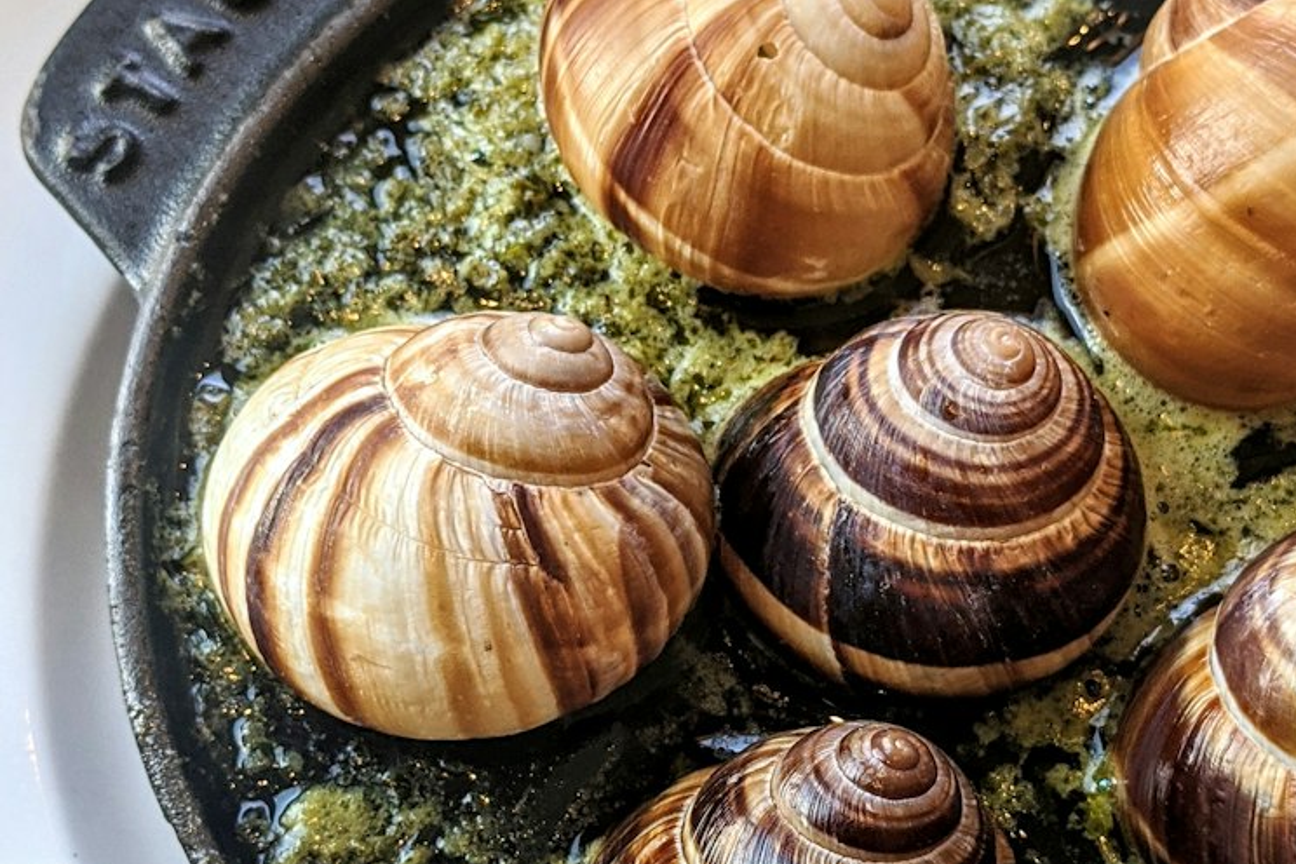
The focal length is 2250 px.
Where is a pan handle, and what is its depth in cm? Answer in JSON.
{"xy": [201, 49], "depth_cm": 21.1}
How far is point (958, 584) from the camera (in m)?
0.18
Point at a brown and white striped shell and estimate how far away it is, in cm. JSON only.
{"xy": [457, 521], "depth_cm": 17.5}
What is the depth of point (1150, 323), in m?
0.20
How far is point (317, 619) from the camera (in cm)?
17.9
